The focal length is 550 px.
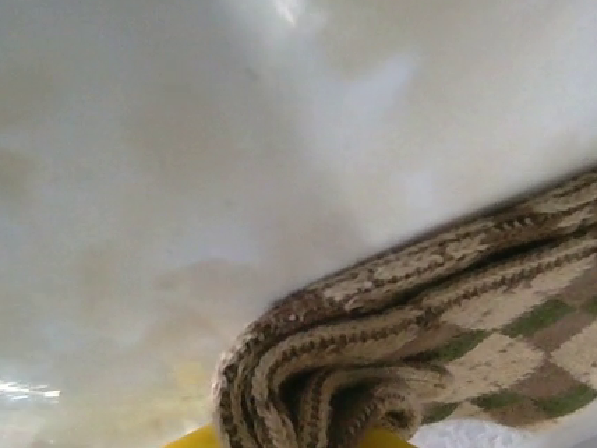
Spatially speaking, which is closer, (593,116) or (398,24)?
(398,24)

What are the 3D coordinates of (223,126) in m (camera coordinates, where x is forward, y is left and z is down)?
(0.042, 0.006, -0.007)

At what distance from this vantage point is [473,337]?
0.086 metres

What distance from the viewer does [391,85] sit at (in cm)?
4.6

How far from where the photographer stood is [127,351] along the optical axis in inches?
2.52

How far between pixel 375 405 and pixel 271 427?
0.019 meters

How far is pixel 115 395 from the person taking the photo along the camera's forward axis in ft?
0.236

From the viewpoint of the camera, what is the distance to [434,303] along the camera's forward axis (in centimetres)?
7.3

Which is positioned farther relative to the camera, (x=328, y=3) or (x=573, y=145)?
(x=573, y=145)

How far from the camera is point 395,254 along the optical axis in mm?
69

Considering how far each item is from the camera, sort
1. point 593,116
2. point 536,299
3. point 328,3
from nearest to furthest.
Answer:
point 328,3 → point 593,116 → point 536,299

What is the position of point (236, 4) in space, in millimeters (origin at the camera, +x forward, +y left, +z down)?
(35, 4, -14)

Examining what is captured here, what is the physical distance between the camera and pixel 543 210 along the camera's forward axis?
7.1 cm

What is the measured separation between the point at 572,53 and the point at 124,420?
0.074m

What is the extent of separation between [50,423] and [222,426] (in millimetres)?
24

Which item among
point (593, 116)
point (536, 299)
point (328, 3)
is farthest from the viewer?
point (536, 299)

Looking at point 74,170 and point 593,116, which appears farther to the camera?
point 593,116

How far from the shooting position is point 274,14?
1.43 inches

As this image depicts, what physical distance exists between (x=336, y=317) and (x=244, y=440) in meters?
0.020

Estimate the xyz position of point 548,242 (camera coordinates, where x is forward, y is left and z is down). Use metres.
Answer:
(0.076, -0.035, 0.003)

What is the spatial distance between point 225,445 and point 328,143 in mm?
43

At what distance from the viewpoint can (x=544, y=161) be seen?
6.5 cm

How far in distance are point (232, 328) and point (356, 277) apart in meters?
0.017
